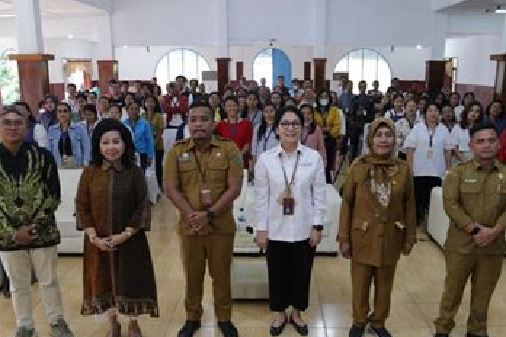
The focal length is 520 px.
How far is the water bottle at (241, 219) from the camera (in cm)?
498.4
